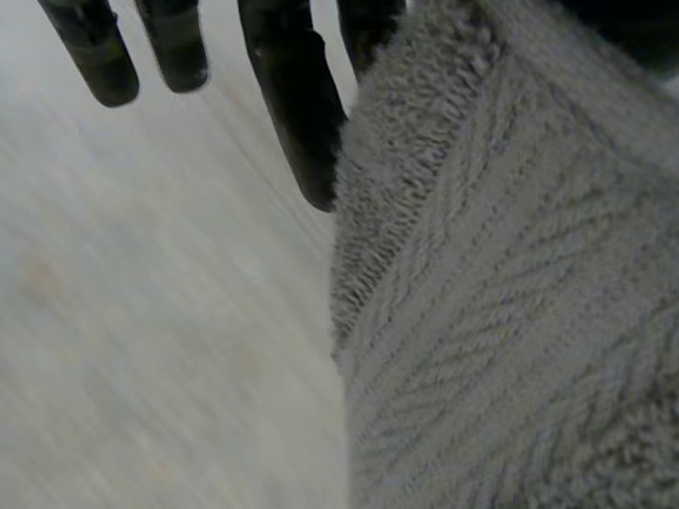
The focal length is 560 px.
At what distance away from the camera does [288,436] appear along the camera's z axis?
1.910 ft

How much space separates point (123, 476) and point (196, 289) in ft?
0.621

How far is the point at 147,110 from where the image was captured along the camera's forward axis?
1.982ft

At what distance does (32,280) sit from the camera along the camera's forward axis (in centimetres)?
53.9

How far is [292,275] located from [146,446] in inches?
8.77

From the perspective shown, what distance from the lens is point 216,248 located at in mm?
597

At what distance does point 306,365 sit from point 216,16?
411mm

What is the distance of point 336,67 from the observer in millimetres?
684

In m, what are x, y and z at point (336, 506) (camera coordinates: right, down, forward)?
(-0.003, 0.263, 0.583)

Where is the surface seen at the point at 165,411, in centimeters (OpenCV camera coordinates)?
(-17.0, 15.3, 55.3)

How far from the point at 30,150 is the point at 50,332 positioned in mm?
182

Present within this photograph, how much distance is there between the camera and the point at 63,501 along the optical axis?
513mm

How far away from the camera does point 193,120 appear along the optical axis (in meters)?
0.616

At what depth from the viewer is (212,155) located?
2.018 feet
